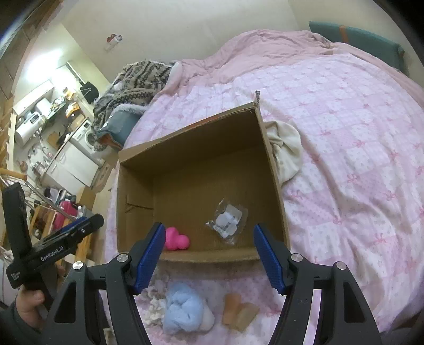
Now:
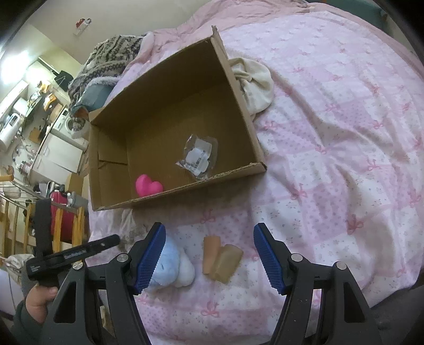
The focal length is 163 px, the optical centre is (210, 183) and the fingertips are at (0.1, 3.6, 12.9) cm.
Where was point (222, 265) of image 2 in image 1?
[242, 319]
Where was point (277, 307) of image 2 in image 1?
out of view
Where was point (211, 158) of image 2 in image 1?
[239, 224]
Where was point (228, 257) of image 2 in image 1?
[247, 313]
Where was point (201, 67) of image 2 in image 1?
[241, 132]
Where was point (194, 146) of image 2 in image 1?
[225, 210]
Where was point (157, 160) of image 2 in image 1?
[185, 214]
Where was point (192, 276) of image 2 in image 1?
[212, 324]
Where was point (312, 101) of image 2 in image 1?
[336, 172]
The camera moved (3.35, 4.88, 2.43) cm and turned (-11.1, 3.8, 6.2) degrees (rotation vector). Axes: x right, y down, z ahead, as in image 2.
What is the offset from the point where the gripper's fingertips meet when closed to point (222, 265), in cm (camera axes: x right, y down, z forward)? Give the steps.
Match in image 1: (242, 319)
Lens distortion: too large to triangulate
Depth ≈ 16.9 cm
Right of the camera ≈ 1.4 cm
Down from the camera ≈ 9.2 cm
Offset = (right, down, depth) - fingertips = (1.4, 9.2, 16.9) - (0.1, 3.6, 12.9) = (1.3, 5.6, 4.0) cm
Between the fingers? no
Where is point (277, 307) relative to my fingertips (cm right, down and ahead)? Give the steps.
Match in image 1: out of view, so can't triangulate
Depth ≈ 12.3 cm
Right of the camera ≈ 7.0 cm
Down from the camera ≈ 12.9 cm
Offset = (right, down, depth) - fingertips = (7.0, 12.9, 12.3) - (0.1, 3.6, 12.9) = (6.9, 9.3, -0.6) cm
Between the fingers? no
